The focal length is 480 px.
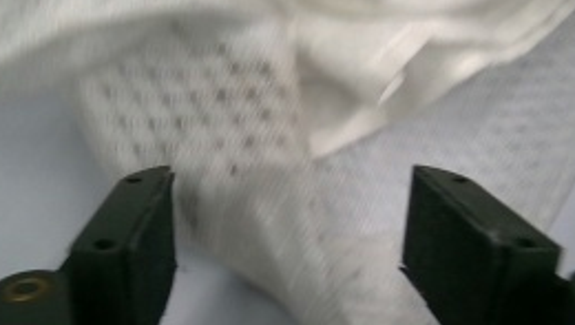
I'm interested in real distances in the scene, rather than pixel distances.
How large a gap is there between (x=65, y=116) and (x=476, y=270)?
4.97 inches

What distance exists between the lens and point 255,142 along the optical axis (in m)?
0.099

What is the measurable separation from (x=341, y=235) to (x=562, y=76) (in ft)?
0.381

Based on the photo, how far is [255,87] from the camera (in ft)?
0.322

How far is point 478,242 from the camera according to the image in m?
0.075

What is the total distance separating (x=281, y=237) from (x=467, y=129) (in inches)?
3.73

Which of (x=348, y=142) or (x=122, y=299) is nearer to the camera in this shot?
(x=122, y=299)

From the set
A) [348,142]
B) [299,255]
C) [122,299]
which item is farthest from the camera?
[348,142]

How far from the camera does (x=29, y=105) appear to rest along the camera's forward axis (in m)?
0.146

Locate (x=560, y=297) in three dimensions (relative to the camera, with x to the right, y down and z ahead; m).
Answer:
(0.039, 0.020, 0.070)

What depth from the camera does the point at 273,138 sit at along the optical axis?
0.098 metres

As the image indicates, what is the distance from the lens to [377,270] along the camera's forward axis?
125 millimetres

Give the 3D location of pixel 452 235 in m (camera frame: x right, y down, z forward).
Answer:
(0.027, 0.012, 0.081)

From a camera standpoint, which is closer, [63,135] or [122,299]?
[122,299]

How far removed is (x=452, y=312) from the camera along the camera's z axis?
0.081m

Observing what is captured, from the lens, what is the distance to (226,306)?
0.135 m

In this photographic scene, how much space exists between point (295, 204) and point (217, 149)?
0.020 meters

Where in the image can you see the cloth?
(321,303)
